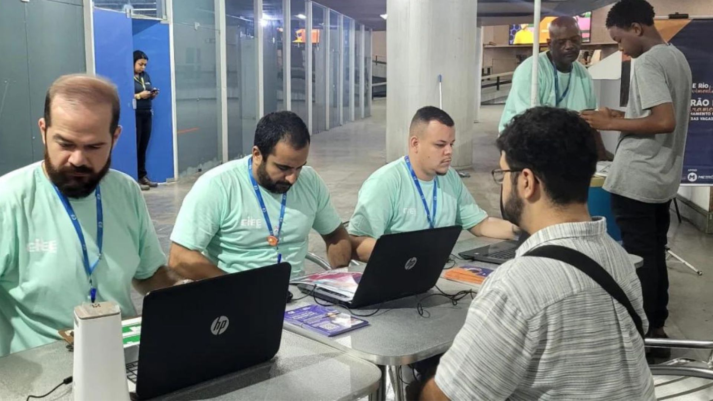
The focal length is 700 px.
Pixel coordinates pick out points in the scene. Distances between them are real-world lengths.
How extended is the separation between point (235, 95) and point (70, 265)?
8.77m

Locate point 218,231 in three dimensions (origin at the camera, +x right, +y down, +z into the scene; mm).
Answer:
(-541, 122, 2746)

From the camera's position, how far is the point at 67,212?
80.6 inches

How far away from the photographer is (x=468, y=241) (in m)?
3.12

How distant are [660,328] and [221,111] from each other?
299 inches

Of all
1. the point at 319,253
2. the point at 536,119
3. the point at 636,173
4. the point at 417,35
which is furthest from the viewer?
the point at 417,35

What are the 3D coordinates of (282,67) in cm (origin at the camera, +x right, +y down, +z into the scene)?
(-137, -247, 1296)

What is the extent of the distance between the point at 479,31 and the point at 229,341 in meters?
19.3

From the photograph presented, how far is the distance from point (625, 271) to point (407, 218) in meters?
1.72

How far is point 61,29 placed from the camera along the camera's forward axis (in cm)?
657

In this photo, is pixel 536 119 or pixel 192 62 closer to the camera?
pixel 536 119

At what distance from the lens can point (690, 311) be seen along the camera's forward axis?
4.38 meters

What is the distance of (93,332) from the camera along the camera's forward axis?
135 cm

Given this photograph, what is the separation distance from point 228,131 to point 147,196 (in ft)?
9.16

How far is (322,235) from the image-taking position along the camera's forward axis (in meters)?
3.10

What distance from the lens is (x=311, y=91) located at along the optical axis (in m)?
14.5

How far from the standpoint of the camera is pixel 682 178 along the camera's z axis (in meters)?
5.73

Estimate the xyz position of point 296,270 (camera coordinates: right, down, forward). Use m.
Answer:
(-0.24, 0.29, 2.86)

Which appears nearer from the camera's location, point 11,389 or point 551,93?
point 11,389

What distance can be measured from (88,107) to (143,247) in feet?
1.77

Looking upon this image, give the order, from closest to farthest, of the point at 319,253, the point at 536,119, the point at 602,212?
the point at 536,119, the point at 602,212, the point at 319,253

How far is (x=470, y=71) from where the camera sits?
932cm

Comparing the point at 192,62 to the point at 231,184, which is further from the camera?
the point at 192,62
